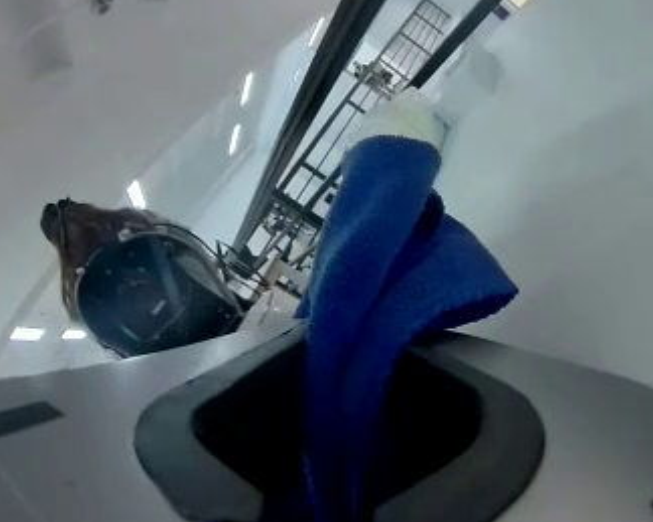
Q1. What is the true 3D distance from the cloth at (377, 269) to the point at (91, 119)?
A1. 3.71 meters

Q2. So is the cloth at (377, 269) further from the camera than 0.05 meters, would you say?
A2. yes

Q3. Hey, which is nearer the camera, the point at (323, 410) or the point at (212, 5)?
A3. the point at (323, 410)

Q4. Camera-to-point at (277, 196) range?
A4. 1.42 meters

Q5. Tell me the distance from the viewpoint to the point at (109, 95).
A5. 2.57 meters

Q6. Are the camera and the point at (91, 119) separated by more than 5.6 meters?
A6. no

